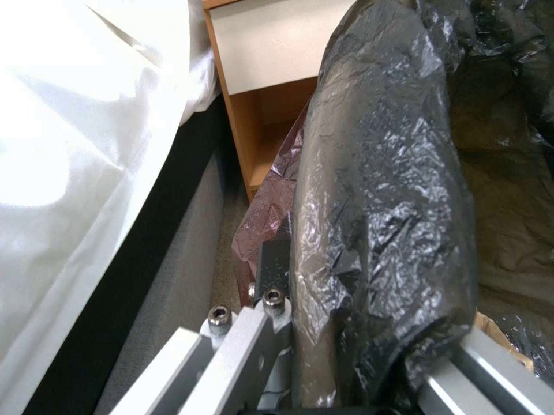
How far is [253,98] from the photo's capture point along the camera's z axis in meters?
0.854

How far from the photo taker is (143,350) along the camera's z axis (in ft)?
1.340

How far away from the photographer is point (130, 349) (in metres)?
0.397

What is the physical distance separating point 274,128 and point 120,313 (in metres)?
0.687

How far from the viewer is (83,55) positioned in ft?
0.922

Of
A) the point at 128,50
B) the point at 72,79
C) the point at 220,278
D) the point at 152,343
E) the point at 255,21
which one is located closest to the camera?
the point at 72,79

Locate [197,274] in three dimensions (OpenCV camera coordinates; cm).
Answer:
(-16.3, 10.1, 58.4)

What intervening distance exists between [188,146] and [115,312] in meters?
0.273

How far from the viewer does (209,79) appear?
1.930 ft

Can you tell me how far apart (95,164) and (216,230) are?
456mm

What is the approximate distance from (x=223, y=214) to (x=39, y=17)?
1.858 feet

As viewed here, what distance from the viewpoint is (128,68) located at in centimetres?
31.9

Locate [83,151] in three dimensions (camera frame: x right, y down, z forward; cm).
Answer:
(-18.5, -4.3, 26.8)

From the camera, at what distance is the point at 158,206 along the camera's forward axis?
46.0cm

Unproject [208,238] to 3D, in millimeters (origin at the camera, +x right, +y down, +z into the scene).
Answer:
(-160, 50, 665)

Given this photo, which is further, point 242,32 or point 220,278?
point 220,278

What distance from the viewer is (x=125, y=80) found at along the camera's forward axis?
314 millimetres

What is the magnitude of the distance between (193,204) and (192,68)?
204 millimetres

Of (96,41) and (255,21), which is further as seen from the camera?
(255,21)

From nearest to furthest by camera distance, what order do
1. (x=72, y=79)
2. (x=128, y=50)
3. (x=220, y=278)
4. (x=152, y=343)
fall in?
1. (x=72, y=79)
2. (x=128, y=50)
3. (x=152, y=343)
4. (x=220, y=278)

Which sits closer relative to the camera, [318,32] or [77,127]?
[77,127]

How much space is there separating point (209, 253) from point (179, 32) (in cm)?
39.7

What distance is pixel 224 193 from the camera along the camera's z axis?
0.809m
